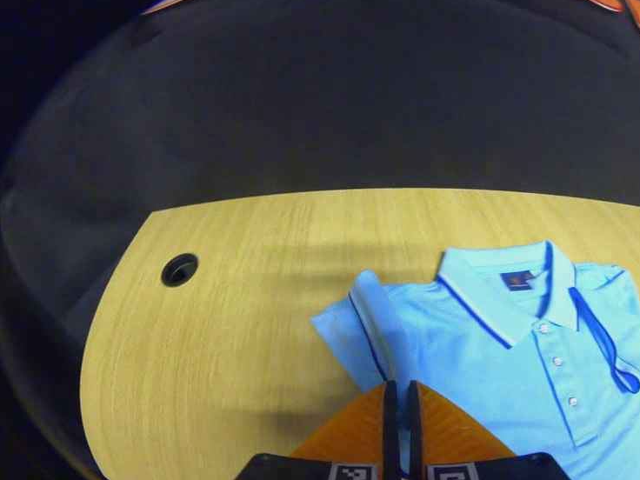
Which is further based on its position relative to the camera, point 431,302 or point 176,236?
point 176,236

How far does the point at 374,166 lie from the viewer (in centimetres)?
33.6

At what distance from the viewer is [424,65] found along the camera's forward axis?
0.668 feet

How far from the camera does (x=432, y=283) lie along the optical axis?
245 mm

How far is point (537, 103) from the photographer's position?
0.202 metres

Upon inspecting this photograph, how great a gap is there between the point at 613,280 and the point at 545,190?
0.195 m

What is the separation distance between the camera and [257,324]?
0.813 ft

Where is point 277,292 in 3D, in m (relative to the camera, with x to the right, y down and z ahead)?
(-0.044, 0.057, 0.273)

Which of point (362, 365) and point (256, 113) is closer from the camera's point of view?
point (362, 365)

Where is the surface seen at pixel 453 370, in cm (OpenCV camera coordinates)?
(9.9, 11.5, 17.6)

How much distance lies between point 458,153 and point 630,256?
0.317 meters

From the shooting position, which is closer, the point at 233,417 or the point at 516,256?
the point at 233,417

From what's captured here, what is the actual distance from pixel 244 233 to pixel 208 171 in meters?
0.115

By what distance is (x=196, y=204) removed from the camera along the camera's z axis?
0.426 metres

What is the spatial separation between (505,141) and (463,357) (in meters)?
0.282

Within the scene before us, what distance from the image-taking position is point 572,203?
305 mm

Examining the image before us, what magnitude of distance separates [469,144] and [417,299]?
217 mm

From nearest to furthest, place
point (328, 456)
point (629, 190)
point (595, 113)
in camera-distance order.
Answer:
point (328, 456), point (595, 113), point (629, 190)

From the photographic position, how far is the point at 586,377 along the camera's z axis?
128 millimetres

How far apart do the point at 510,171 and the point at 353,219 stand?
0.226 metres

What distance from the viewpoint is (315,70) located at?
0.226 meters

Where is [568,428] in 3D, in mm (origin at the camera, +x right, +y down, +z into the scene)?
(184, 170, 102)

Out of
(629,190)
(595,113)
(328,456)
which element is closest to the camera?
(328,456)
